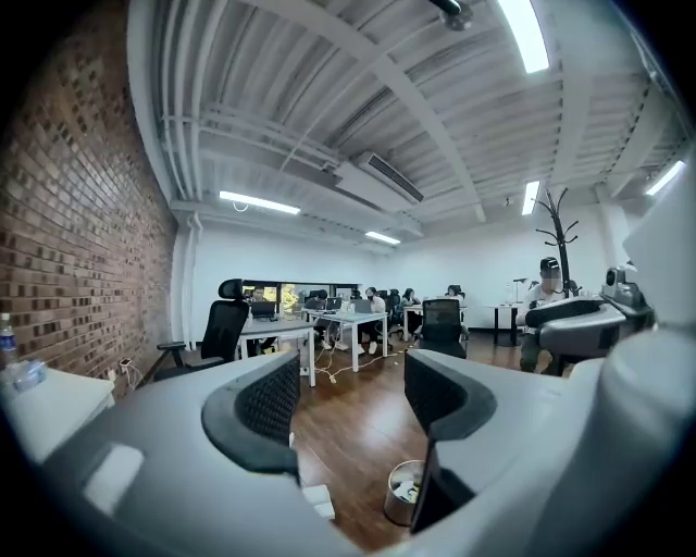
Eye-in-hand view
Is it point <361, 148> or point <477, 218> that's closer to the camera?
point <361, 148>
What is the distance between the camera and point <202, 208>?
about 2.05 metres
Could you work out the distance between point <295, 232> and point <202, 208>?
about 1.79 metres
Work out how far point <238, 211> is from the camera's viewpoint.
about 2.48 metres
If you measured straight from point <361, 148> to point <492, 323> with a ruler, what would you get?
about 4.35 metres
